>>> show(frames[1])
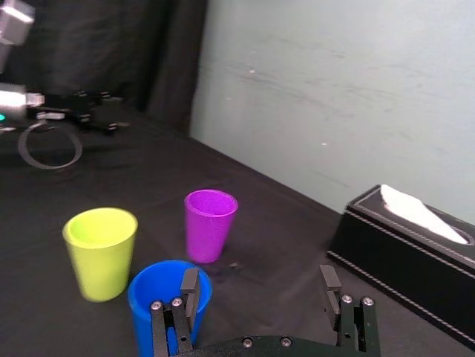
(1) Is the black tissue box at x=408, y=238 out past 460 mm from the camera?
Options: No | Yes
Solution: No
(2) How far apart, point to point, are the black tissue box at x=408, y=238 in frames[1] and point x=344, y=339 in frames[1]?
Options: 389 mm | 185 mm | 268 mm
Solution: 268 mm
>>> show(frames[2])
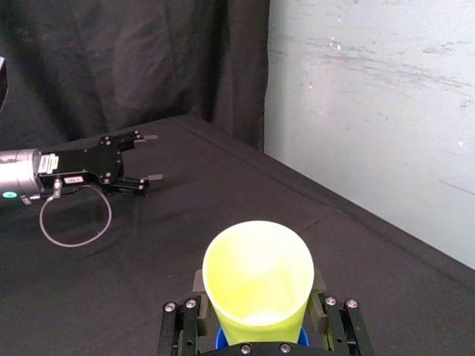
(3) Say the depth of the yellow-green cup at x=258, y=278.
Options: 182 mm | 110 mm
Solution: 182 mm
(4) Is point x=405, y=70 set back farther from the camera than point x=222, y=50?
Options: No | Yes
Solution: No
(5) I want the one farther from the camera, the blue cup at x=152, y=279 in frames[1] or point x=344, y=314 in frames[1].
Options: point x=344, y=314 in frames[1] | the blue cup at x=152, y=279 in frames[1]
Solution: the blue cup at x=152, y=279 in frames[1]
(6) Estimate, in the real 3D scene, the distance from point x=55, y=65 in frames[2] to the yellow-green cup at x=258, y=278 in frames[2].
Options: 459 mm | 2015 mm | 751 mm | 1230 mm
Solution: 751 mm
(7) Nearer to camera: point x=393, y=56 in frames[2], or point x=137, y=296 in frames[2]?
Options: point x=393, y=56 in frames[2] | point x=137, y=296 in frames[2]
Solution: point x=137, y=296 in frames[2]
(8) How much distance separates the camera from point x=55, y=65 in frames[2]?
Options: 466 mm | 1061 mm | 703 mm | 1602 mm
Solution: 703 mm
